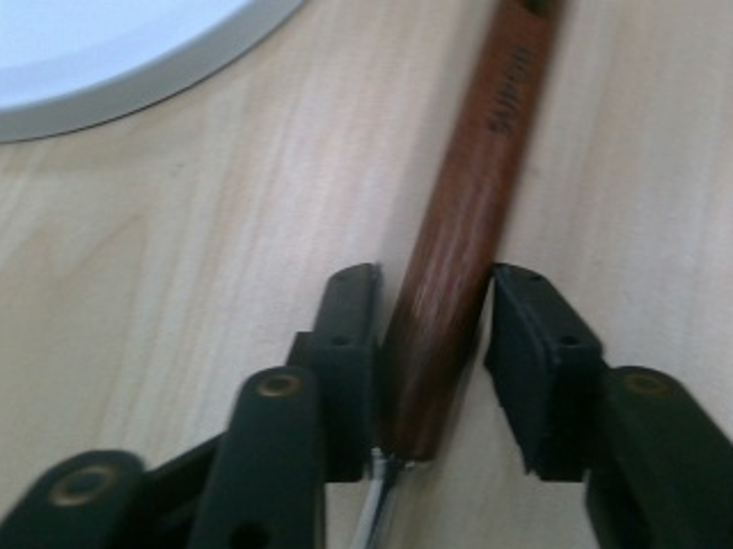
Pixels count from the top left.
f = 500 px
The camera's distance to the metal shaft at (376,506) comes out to 4.2 in.
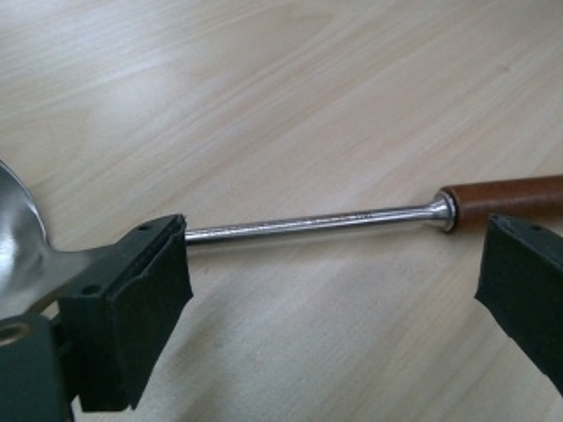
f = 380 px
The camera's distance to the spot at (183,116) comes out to 6.6 in.
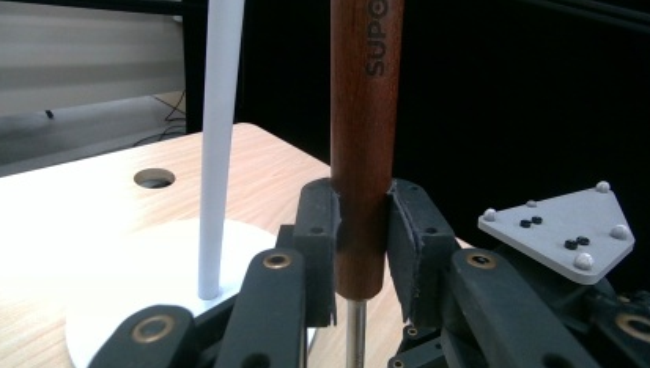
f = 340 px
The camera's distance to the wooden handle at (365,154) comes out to 3.5 in.
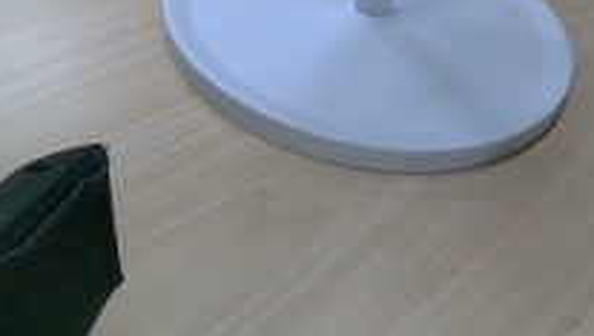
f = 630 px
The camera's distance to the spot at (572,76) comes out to 11.7 in.
